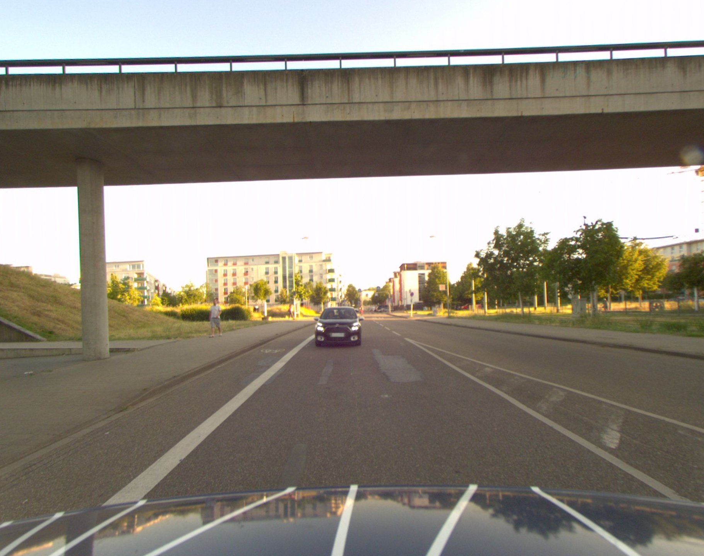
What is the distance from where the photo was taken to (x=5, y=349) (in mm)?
12711

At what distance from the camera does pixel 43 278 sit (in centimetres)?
2438

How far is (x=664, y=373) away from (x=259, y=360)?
10308mm

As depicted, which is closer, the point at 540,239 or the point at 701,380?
the point at 701,380

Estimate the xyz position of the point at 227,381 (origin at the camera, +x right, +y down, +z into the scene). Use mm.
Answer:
(-2741, 2296, 7627)

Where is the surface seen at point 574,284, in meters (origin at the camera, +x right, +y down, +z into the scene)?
(12.96, 0.41, 20.42)

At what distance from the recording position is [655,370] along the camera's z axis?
8101 millimetres

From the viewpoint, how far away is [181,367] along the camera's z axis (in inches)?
352

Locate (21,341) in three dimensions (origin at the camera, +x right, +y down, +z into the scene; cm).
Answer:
(-1350, 260, 1435)

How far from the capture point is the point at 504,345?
13124mm

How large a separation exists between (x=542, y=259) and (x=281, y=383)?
23539 mm

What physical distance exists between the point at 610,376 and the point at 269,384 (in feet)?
24.3

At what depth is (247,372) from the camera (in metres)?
8.66

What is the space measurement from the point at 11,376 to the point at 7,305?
38.2ft

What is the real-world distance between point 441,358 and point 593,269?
1414 centimetres

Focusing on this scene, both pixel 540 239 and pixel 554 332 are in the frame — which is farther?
pixel 540 239

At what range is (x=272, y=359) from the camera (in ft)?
34.8

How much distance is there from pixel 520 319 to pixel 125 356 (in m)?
25.5

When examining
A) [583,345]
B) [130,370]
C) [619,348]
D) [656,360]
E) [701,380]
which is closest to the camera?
[701,380]

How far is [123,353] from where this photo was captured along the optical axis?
36.8 feet

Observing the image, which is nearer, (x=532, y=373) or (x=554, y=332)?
(x=532, y=373)

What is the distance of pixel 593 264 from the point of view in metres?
18.8

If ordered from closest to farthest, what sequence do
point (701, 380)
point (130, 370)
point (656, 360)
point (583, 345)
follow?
1. point (701, 380)
2. point (130, 370)
3. point (656, 360)
4. point (583, 345)
